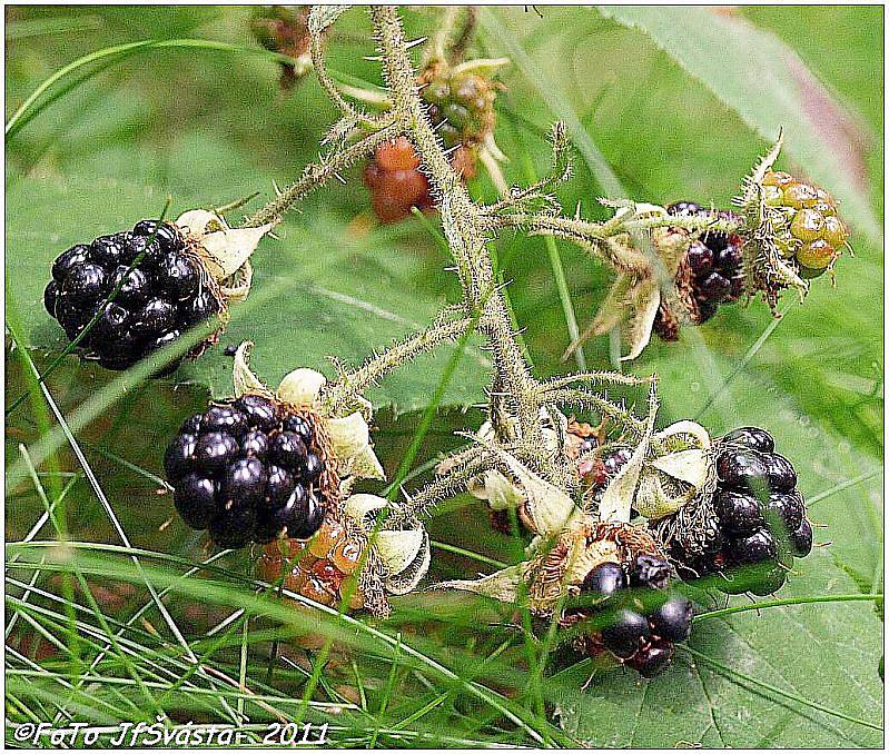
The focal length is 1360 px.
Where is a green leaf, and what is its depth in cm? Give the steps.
Location: (290, 278)
Endpoints: (10, 221), (484, 358)
Apparent size = √((484 − 10)² + (358 − 221)²) = 493 px
Actual size ≈ 6.3 cm
Depth = focal length × actual size / apparent size = 1360 × 6.3 / 493 = 17.4 cm
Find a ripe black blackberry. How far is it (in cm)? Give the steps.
Location: (130, 294)
Endpoints: (46, 307), (210, 280)
Apparent size = √((210 − 46)² + (307 − 280)²) = 166 px
Actual size ≈ 1.7 cm
Depth = focal length × actual size / apparent size = 1360 × 1.7 / 166 = 13.9 cm
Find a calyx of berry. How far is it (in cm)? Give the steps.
Location: (561, 564)
Endpoints: (436, 586), (648, 531)
Apparent size = √((648 − 436)² + (586 − 531)²) = 219 px
Actual size ≈ 2.2 cm
Depth = focal length × actual size / apparent size = 1360 × 2.2 / 219 = 13.7 cm
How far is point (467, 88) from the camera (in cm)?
18.4
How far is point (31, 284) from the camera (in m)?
0.16
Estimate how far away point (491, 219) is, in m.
0.15
